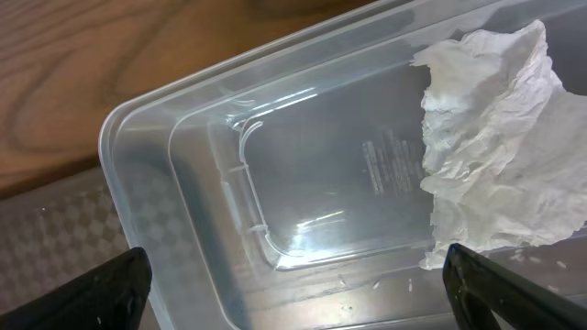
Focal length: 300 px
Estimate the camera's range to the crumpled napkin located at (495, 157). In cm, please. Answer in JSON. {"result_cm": 15.1}
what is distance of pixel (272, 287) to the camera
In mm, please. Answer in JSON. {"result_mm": 228}
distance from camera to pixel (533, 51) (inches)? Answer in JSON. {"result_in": 5.5}
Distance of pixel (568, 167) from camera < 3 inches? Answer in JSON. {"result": false}
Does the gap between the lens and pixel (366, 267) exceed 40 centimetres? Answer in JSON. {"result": false}
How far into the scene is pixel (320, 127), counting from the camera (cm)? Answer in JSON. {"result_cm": 20.1}
